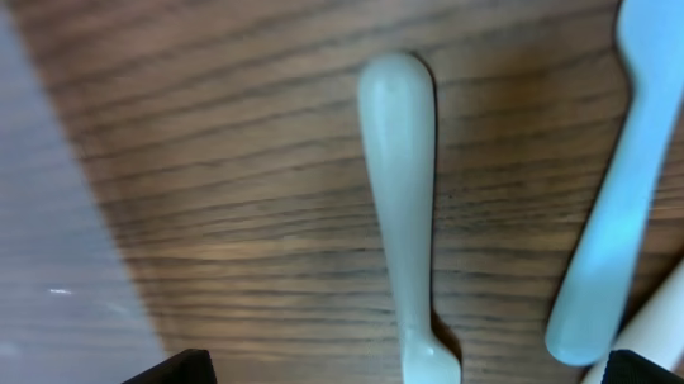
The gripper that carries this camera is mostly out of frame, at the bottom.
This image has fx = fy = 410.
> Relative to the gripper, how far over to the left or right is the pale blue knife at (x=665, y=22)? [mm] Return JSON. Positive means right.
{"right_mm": 69}
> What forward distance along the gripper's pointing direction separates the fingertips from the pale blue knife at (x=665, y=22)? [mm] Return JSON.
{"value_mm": 48}
